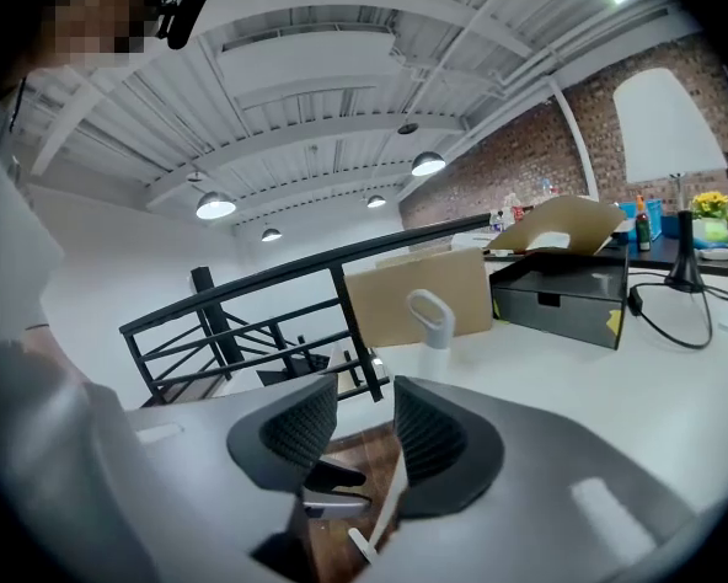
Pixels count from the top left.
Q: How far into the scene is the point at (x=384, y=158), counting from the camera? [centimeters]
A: About 386.7 cm.
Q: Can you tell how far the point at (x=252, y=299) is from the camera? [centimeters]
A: Its depth is about 560.1 cm.
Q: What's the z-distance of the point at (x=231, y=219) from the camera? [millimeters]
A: Somewhere near 4667 mm.
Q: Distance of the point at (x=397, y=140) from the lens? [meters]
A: Depth: 3.179 m.
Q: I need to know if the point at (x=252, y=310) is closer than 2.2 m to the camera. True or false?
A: false
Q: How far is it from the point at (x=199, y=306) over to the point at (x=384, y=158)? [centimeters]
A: Roughly 472.1 cm in a straight line.
